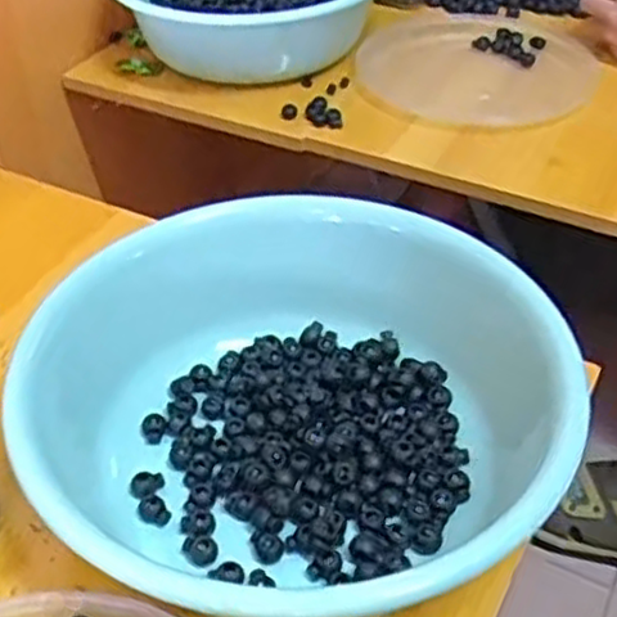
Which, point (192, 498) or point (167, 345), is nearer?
point (192, 498)

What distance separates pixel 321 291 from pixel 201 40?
1.213 ft

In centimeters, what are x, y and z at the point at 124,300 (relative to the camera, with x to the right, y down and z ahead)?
(-11.5, -0.5, 55.0)

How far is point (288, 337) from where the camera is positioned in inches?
24.11

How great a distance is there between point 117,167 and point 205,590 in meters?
0.658

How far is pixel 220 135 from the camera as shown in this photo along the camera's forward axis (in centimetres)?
86.7

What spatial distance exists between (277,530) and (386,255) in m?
0.196

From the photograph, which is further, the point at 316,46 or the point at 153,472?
the point at 316,46

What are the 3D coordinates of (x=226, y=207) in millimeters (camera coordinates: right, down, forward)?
(-54, -66, 580)

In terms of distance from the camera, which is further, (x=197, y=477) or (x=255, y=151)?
(x=255, y=151)

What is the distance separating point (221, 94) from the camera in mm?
897

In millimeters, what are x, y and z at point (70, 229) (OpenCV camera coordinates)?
(-202, -67, 742)

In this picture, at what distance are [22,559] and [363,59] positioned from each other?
608mm

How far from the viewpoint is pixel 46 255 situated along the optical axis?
0.726 metres

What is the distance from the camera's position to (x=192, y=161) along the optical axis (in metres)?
0.913

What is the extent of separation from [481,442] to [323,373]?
107 millimetres

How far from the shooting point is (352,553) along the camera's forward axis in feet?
1.595

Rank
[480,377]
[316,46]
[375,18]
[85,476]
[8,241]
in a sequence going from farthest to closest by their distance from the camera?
[375,18] → [316,46] → [8,241] → [480,377] → [85,476]

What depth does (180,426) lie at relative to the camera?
0.556 metres

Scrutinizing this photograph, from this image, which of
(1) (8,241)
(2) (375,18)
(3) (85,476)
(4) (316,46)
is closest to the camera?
(3) (85,476)

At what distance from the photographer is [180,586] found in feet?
1.257

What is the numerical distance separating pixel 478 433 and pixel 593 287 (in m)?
0.677

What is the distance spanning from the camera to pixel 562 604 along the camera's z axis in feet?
3.267
